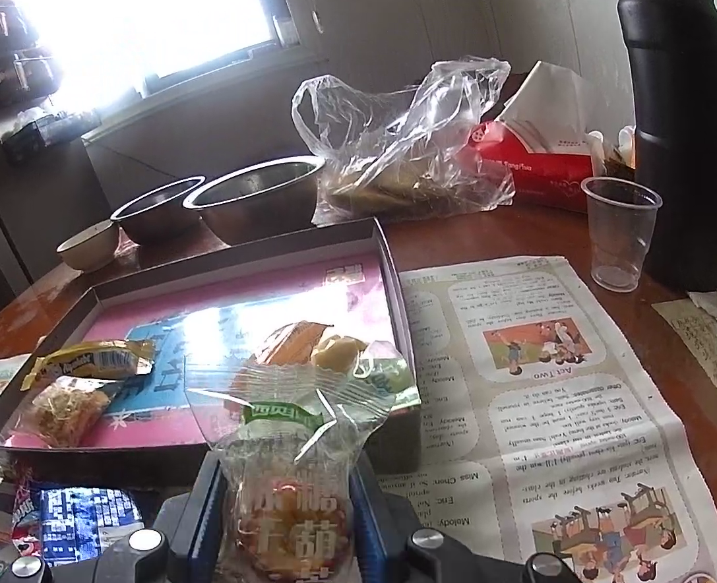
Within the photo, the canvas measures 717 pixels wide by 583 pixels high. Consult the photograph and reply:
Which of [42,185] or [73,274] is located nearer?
[73,274]

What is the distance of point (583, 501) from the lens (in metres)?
0.14

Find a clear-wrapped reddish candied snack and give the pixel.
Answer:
[289, 533]

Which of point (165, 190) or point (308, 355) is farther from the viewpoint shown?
point (165, 190)

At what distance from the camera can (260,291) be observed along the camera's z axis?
0.34 meters

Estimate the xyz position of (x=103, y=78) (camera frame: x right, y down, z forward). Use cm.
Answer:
(-91.1, -87.8, 117.6)

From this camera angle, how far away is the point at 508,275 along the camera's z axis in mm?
314

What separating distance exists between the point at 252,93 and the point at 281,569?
4.723ft

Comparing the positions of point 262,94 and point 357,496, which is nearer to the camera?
point 357,496

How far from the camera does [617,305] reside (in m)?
0.26

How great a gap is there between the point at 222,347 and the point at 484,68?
0.952ft

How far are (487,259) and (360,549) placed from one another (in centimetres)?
29.7

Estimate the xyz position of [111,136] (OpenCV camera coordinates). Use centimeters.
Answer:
(-86.7, -61.7, 121.6)

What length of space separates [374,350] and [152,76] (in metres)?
1.55

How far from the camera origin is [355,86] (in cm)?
128.6

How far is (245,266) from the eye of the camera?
366 millimetres

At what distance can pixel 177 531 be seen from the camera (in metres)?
0.07

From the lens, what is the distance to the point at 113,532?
5.02 inches
